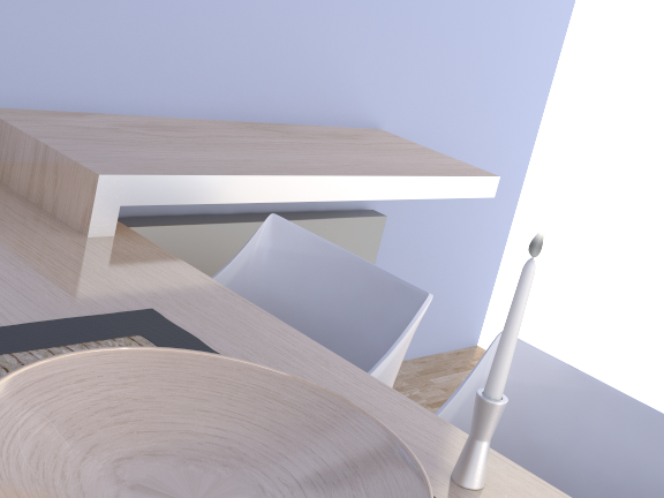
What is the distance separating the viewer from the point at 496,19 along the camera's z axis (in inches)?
130

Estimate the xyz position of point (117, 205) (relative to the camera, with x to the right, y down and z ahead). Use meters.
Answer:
(-0.40, -0.08, 1.93)

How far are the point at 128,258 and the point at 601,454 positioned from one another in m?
0.88

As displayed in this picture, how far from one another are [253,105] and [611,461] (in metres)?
1.45

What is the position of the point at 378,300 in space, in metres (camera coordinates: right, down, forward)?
(0.09, 0.10, 1.95)

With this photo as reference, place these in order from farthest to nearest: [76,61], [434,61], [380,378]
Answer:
1. [434,61]
2. [76,61]
3. [380,378]

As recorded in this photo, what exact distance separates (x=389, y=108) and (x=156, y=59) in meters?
0.89

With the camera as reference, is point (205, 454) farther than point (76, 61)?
No

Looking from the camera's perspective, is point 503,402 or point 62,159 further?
point 62,159

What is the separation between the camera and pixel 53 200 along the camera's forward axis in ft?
6.50

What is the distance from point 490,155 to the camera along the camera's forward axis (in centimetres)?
357

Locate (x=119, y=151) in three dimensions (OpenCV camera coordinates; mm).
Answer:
(-430, -198, 2076)

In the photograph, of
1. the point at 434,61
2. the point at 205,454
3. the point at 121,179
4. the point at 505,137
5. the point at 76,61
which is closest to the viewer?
the point at 205,454

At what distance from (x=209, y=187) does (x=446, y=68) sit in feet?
4.52

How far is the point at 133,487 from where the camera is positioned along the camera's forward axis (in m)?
1.12

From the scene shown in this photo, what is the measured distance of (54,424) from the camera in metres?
1.14

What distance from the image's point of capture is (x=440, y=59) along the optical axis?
318 cm

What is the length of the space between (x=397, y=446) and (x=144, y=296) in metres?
0.64

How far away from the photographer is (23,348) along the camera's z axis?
1.41 metres

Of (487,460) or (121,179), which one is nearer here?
(487,460)

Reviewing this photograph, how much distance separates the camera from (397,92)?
3.09m

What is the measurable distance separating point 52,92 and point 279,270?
2.21ft

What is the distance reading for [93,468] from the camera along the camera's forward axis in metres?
1.12
